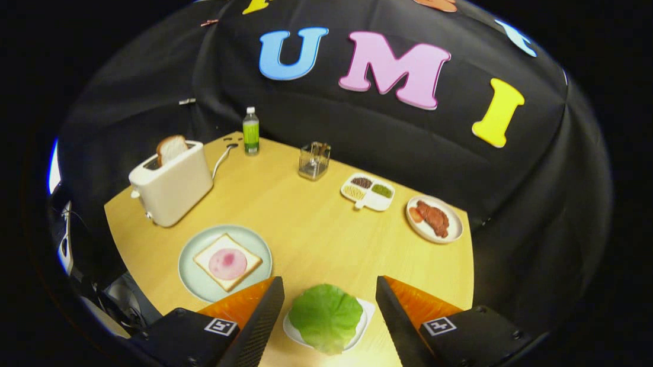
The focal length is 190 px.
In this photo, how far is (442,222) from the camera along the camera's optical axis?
1.541 ft

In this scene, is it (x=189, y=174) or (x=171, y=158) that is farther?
(x=189, y=174)

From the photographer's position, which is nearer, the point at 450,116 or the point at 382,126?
the point at 450,116

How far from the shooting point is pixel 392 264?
373mm

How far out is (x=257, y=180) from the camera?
600 mm

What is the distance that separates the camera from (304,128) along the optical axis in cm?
79.1

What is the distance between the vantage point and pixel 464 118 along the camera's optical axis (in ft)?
1.628

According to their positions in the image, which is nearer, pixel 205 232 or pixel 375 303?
pixel 375 303

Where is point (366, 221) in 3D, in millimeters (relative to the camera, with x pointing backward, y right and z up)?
(-487, 104, -113)

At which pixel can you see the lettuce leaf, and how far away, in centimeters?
(325, 317), 23.2 centimeters

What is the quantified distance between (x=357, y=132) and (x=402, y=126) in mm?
170

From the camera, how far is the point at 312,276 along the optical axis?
0.337 metres

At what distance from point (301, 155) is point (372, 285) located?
18.23 inches

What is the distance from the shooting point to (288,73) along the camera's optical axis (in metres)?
0.668

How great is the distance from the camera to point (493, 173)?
537 mm

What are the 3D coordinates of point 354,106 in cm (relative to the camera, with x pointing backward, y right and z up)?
(-65.2, 9.6, 32.2)

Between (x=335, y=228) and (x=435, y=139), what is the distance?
48.6 cm

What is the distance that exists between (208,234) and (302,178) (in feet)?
1.191
